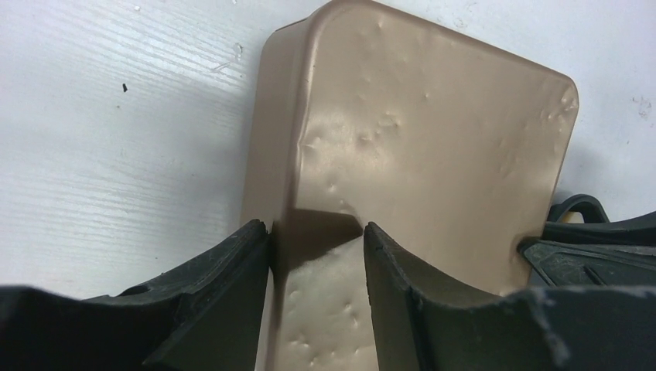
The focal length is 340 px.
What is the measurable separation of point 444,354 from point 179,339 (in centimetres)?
4.7

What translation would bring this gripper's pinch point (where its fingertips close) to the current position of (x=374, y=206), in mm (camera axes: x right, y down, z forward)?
(28, -9, 10)

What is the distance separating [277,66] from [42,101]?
119mm

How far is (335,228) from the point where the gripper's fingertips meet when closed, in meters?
0.01

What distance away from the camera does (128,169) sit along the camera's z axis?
18.6 cm

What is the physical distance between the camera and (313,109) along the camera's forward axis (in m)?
0.14

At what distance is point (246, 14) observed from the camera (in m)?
0.19

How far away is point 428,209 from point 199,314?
131mm

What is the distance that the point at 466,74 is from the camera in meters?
0.16

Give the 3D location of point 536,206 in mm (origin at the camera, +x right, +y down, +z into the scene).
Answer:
(134, 11, 212)

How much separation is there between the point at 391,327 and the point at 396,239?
85mm

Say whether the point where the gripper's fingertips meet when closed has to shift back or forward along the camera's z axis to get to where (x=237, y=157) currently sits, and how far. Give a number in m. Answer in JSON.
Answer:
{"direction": "forward", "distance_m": 0.057}

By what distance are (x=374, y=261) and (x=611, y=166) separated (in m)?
0.37

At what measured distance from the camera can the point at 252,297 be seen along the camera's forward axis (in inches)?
4.63

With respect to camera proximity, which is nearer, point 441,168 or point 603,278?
point 441,168

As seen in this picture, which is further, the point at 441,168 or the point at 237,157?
the point at 237,157

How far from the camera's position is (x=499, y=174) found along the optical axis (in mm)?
190

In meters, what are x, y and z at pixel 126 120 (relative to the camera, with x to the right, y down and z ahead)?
(-0.108, -0.038, 0.180)

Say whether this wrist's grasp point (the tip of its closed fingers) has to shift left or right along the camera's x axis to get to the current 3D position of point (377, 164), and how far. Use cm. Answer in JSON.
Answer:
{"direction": "right", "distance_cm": 2.9}

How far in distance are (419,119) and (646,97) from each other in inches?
13.48

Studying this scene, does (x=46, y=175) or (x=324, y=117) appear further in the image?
(x=46, y=175)

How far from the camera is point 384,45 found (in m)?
0.14

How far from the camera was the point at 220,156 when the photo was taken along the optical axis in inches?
7.96

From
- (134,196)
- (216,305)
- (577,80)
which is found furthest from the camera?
(577,80)

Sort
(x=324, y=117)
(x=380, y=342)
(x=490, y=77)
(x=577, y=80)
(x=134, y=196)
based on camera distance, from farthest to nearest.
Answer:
1. (x=577, y=80)
2. (x=134, y=196)
3. (x=490, y=77)
4. (x=324, y=117)
5. (x=380, y=342)

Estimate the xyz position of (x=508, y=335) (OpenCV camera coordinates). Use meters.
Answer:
(0.020, 0.016, 0.037)

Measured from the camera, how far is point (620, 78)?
1.046 feet
